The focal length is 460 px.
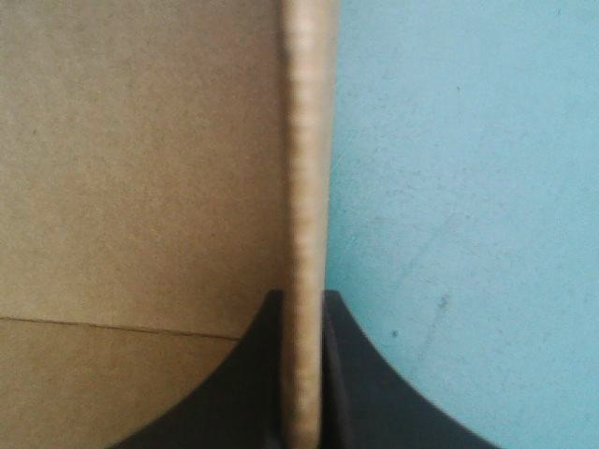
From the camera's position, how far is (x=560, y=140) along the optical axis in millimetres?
313

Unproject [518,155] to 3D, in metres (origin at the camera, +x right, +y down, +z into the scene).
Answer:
(0.148, -0.032, 0.313)

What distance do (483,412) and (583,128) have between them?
19.9 centimetres

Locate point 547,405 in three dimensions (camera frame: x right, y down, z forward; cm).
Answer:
(15.9, 13.0, 29.7)

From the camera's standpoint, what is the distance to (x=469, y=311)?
306 millimetres

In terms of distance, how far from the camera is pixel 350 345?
9.2cm

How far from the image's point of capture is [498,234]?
0.31 m

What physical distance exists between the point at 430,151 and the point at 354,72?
0.08 m

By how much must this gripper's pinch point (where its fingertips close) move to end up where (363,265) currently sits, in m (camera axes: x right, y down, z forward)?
(0.043, 0.010, 0.190)

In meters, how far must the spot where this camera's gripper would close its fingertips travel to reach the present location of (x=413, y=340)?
0.21

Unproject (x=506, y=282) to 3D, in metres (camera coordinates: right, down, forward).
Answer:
(0.137, 0.053, 0.306)

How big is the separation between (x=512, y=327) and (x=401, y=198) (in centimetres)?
10.9

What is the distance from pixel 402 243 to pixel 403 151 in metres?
0.06

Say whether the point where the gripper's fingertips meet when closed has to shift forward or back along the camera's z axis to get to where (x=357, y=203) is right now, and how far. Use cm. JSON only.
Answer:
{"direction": "forward", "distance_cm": 19.4}

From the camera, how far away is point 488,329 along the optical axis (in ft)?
1.00

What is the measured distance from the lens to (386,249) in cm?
31.2

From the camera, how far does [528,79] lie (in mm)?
318

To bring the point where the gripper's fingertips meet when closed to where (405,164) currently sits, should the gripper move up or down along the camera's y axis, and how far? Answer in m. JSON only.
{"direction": "up", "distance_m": 0.058}

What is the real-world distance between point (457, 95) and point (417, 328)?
0.16 m

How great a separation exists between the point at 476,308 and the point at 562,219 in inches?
3.21

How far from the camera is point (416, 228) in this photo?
0.31 meters

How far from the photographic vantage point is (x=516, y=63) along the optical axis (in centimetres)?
31.9
